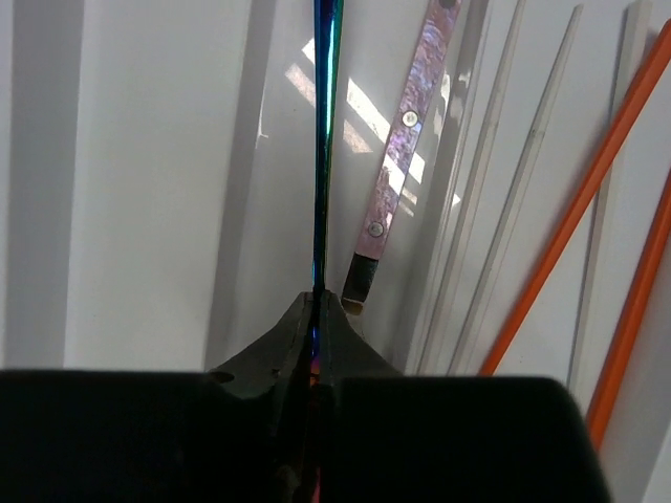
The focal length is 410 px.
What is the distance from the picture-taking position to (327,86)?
0.15 meters

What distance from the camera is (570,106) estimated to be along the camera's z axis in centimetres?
16.7

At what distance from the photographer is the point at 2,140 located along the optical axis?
0.549 ft

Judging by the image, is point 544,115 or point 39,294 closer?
point 544,115

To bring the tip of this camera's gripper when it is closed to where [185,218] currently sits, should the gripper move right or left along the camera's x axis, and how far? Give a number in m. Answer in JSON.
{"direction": "left", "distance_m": 0.062}

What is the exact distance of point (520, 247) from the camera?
0.18 m

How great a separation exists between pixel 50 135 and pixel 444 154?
173 mm

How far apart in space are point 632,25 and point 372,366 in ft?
0.57

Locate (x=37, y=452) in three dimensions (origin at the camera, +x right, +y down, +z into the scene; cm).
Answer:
(-2.2, 1.4, 3.0)

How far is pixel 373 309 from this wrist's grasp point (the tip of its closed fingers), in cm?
4.5

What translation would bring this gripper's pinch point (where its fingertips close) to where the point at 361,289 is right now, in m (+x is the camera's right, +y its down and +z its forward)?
(0.017, -0.003, 0.029)

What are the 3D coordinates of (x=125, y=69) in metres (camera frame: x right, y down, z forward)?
(-0.090, -0.081, 0.175)

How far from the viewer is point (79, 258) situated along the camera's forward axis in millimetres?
192

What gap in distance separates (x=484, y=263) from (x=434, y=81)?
0.264ft

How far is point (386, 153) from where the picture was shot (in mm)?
175

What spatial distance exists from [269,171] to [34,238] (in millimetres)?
114

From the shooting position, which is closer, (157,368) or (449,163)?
(449,163)

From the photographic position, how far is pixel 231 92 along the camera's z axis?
17.4cm

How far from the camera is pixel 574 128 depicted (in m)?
0.17

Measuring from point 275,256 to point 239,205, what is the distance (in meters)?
0.03

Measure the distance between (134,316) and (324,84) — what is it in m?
0.14

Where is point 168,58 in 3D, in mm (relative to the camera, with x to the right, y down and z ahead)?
(-71, -85, 173)

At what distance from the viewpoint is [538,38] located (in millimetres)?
163

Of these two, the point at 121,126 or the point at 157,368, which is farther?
the point at 157,368

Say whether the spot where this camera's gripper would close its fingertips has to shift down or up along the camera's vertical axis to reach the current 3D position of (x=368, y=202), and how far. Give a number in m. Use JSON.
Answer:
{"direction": "up", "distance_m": 0.040}
